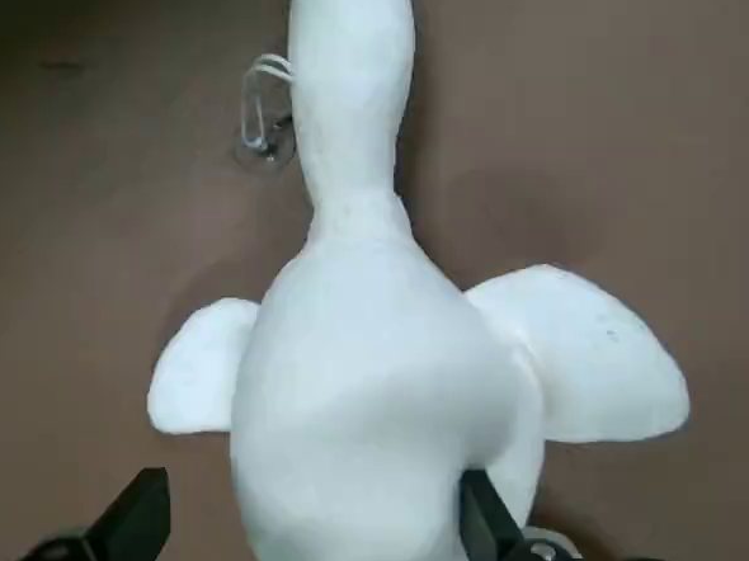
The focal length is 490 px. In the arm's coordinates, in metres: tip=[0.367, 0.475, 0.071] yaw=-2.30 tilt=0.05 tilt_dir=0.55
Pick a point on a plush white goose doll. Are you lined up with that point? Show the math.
Plush white goose doll: at (368, 376)
Spot straight below the gripper: (317, 473)
Gap right in the picture ≈ 0.015 m
Gap up in the picture ≈ 0.035 m
Picture right, in the arm's axes = (cos(yaw), sin(yaw)) = (cos(-2.30), sin(-2.30)) = (-0.666, -0.746)
Picture up, in the arm's axes = (-sin(yaw), cos(yaw)) = (0.746, -0.666)
Move = gap right × picture right + gap up × picture up = 0.015 × (-0.666, -0.746) + 0.035 × (0.746, -0.666) = (0.016, -0.035) m
Goal = tip + move = (0.367, 0.475) + (0.016, -0.035) = (0.383, 0.440) m
Distance to move = √(0.016² + (-0.035)²) = 0.038 m
Lined up (within 0.02 m)? 0.038 ≥ 0.02, so no
